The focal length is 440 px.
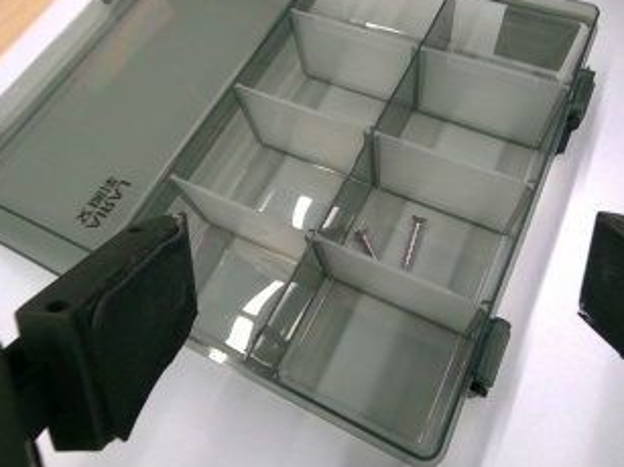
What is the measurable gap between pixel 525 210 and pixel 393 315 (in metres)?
0.07

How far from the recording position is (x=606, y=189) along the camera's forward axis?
0.18 meters

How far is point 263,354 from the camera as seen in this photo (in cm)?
15.2

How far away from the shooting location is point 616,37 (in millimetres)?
218

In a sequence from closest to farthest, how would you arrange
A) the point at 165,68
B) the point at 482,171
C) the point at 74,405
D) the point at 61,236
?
the point at 74,405
the point at 482,171
the point at 61,236
the point at 165,68

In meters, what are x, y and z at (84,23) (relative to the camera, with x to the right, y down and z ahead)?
(-0.139, -0.129, 0.284)

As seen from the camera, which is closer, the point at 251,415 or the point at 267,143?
the point at 251,415

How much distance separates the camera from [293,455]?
16.6 cm

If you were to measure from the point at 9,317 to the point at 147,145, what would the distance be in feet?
0.33

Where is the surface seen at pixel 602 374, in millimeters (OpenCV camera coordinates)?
(110, 54, 156)

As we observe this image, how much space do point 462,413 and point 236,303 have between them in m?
0.10

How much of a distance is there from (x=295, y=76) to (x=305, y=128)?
0.206 feet

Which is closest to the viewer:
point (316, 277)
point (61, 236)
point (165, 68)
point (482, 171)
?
point (482, 171)

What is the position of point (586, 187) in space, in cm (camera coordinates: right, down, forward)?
(12.4, -2.1, 18.7)

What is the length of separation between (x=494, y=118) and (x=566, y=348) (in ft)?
0.34

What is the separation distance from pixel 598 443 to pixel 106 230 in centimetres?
21.0

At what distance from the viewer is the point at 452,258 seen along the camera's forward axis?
0.18 meters

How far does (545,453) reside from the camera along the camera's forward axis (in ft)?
0.49

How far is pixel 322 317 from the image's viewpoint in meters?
0.18

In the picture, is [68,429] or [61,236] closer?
[68,429]

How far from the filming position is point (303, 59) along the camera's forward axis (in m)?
0.23

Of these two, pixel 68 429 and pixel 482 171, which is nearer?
pixel 68 429

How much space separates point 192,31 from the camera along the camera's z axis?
26.6 centimetres
